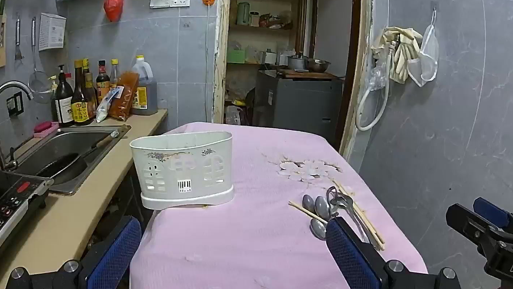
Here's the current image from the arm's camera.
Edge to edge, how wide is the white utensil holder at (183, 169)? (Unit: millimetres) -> 175 millimetres.
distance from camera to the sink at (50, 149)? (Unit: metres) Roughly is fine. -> 0.63 metres.
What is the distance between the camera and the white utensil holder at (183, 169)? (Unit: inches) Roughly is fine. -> 15 inches.
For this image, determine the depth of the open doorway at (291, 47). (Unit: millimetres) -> 2065 millimetres.
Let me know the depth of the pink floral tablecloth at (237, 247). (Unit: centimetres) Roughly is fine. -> 33 centimetres.
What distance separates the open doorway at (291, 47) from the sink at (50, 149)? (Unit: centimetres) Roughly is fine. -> 221 centimetres.
